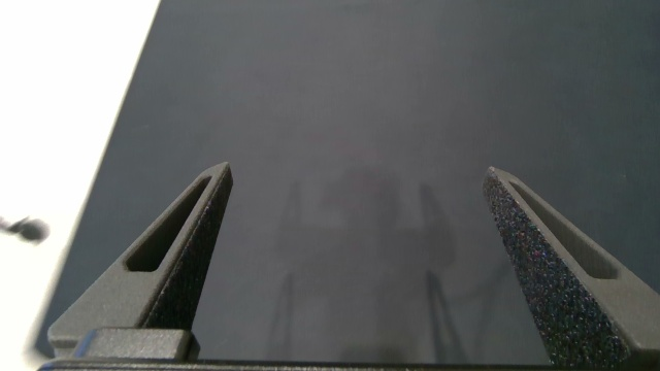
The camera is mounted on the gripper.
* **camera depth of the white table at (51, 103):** 0.346 meters
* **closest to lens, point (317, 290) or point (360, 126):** point (317, 290)
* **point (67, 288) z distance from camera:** 0.257 meters
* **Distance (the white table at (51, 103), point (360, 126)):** 0.323 meters
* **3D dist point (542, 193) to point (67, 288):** 0.374 meters
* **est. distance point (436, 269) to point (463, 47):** 0.213 meters
